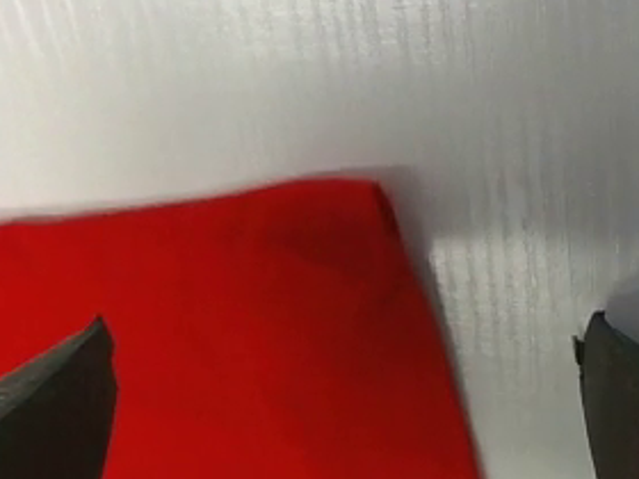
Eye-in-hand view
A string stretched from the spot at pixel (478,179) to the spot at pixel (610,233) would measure 2 centimeters.
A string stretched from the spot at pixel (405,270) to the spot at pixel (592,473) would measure 5 centimeters.
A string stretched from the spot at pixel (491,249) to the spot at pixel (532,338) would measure 2 centimeters.
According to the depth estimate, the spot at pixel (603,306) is 15 centimeters from the camera.
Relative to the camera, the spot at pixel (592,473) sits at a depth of 16 centimeters.
